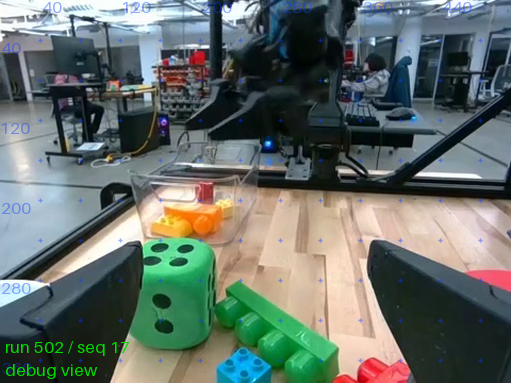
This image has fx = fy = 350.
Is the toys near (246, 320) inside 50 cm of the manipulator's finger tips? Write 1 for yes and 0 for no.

1

